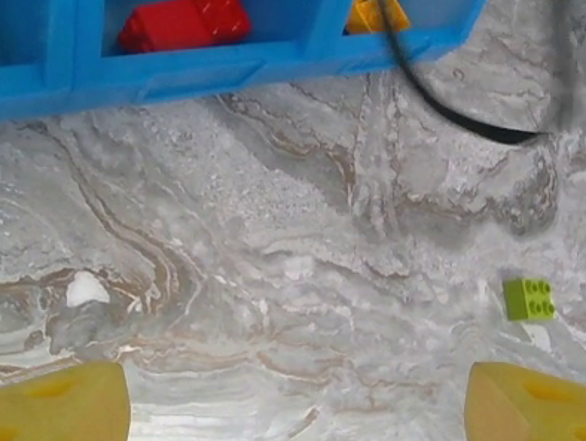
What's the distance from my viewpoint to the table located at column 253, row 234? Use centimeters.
The camera is 36.5 cm from the table located at column 253, row 234.

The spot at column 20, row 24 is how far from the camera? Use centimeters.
I'd estimate 26.4 cm.

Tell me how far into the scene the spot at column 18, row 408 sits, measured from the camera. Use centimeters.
Close to 7.5 cm.

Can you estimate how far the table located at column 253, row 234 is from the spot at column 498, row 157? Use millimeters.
Looks like 268 mm.

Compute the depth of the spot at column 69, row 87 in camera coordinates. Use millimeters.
About 264 mm.

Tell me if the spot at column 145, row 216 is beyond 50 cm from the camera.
no

